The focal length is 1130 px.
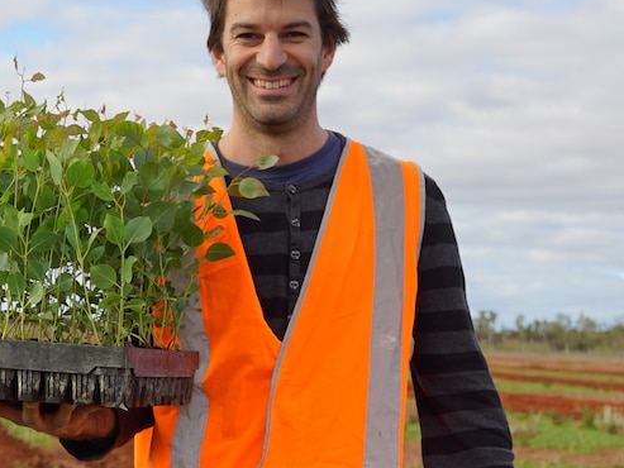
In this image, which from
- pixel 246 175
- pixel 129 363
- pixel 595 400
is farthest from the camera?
pixel 595 400

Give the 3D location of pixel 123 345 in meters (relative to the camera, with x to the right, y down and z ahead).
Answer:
(-0.37, 0.22, 2.20)

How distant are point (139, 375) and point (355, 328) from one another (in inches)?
20.8

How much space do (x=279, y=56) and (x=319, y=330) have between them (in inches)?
24.3

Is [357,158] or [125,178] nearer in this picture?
[125,178]

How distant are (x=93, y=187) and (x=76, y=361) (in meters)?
0.34

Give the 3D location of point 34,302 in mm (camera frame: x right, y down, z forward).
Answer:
(-570, 142, 2303)

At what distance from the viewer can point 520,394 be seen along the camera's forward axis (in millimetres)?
28842

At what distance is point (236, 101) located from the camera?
2.65 meters

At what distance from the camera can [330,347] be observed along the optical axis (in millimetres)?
2466

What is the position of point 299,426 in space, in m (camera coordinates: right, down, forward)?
(-0.03, 0.41, 2.39)

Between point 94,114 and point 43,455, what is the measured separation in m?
12.1

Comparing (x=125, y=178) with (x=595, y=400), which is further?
(x=595, y=400)

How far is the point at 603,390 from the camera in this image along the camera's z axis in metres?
32.4

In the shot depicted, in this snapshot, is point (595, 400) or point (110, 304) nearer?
point (110, 304)

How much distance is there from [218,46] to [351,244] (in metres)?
0.62

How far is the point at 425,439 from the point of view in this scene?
106 inches

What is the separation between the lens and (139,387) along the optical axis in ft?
7.25

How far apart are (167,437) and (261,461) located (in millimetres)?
215

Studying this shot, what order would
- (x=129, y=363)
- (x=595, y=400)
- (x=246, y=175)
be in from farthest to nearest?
1. (x=595, y=400)
2. (x=246, y=175)
3. (x=129, y=363)

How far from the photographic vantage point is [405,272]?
261 cm

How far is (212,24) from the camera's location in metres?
2.77

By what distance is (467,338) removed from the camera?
105 inches
